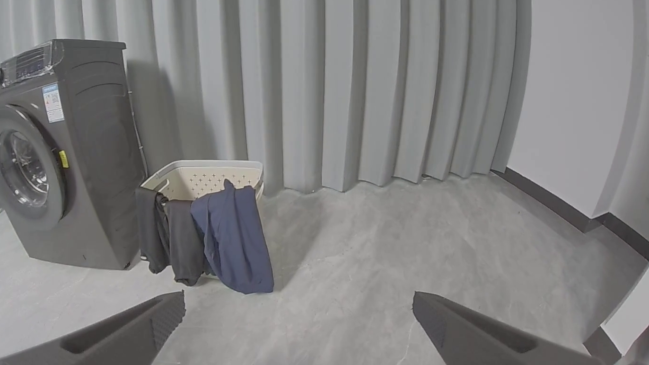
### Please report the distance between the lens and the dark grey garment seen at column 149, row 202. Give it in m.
It's roughly 0.658 m from the lens.

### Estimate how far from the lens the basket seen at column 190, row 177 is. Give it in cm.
Depth: 91.5 cm.

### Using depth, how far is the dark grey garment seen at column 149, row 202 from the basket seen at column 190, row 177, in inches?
10.5 in

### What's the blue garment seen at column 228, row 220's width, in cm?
Looks like 16.5 cm.

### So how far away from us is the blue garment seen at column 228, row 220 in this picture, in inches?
24.9 in or so.

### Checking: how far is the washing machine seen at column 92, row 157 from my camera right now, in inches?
Approximately 26.5 in.

